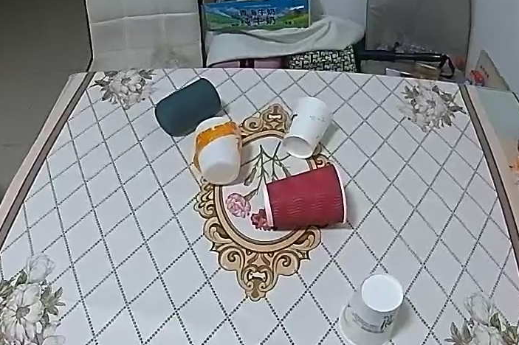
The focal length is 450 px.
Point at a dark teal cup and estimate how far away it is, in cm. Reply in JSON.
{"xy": [187, 105], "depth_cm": 77.9}
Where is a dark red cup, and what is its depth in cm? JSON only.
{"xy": [307, 197], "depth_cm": 63.0}
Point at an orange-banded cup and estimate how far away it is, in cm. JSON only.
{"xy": [215, 150], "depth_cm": 69.5}
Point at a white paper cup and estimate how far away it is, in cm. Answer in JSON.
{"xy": [373, 321], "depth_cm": 51.2}
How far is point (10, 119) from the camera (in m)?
2.033
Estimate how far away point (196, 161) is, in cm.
71.6
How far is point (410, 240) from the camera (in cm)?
66.2
